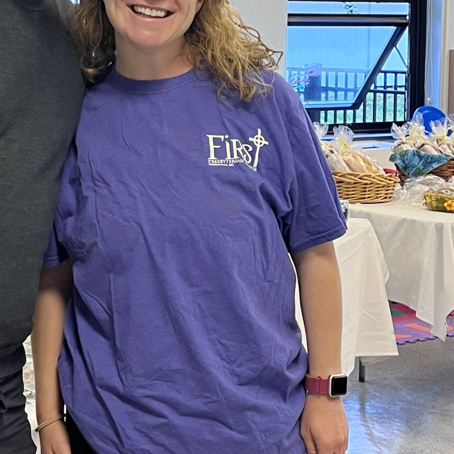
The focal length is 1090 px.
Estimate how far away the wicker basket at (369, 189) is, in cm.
403.5
